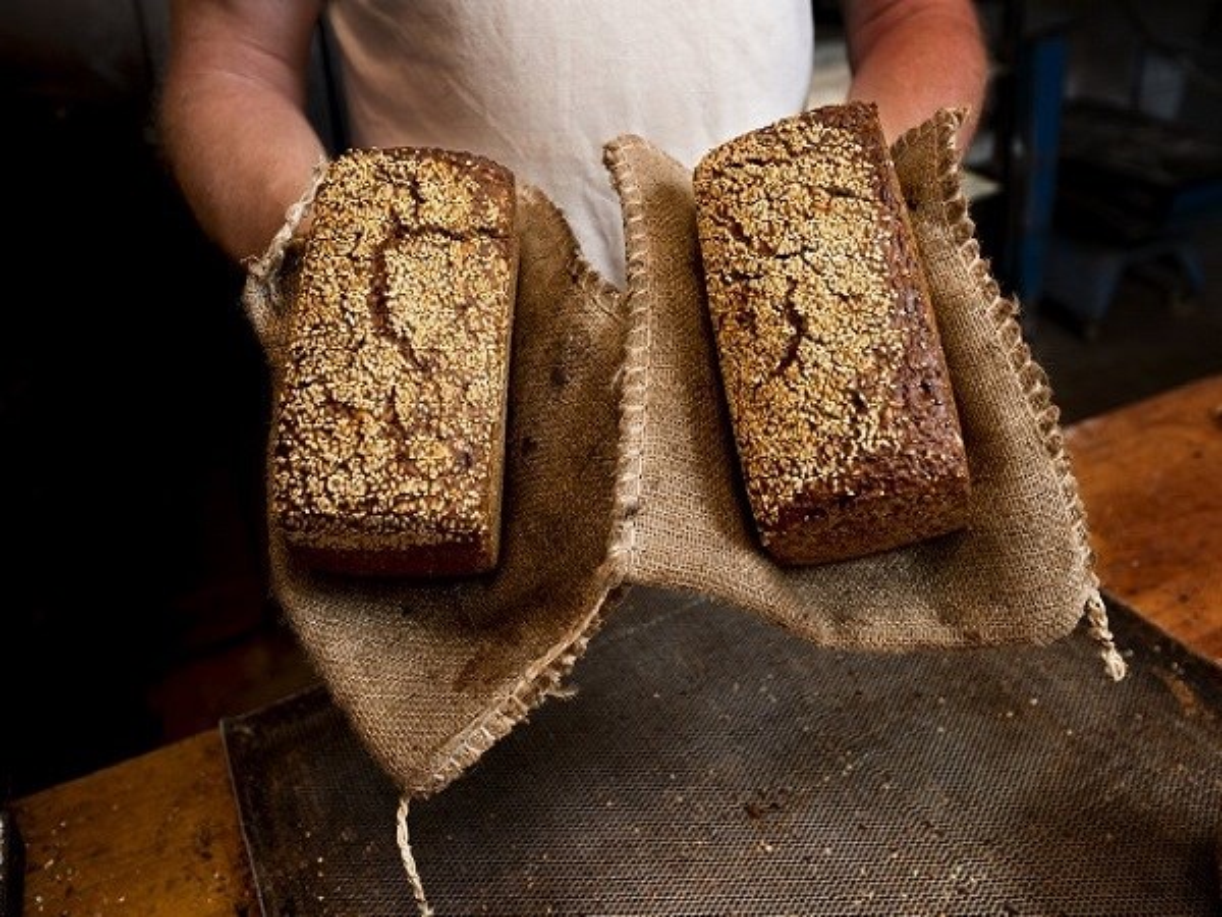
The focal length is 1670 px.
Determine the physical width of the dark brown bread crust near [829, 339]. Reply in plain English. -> Maybe 0.115 meters.
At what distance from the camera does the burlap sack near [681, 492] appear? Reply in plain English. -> 0.880 meters, roughly.
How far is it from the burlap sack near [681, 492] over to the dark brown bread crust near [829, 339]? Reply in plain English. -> Roughly 0.112 meters in a straight line.
